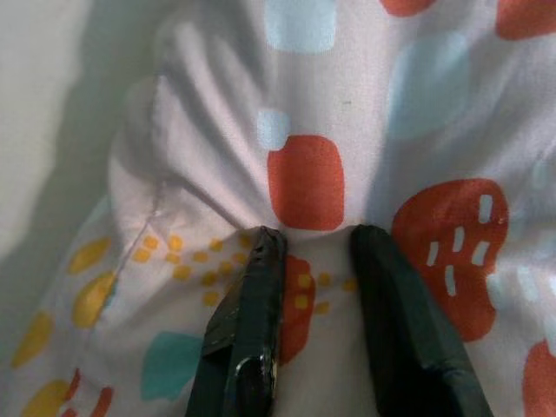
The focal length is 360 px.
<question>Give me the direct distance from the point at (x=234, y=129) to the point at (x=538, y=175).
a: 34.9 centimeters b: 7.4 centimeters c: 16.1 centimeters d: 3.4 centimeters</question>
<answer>b</answer>
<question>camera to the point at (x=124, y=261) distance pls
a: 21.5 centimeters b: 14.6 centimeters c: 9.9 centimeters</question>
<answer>c</answer>
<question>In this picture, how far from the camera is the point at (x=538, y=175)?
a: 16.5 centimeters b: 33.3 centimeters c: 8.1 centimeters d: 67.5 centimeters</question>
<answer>c</answer>
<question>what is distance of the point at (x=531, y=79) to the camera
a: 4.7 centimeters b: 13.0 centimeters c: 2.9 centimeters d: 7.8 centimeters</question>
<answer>d</answer>
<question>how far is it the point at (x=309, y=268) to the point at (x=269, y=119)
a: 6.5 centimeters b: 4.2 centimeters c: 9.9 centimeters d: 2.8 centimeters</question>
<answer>b</answer>
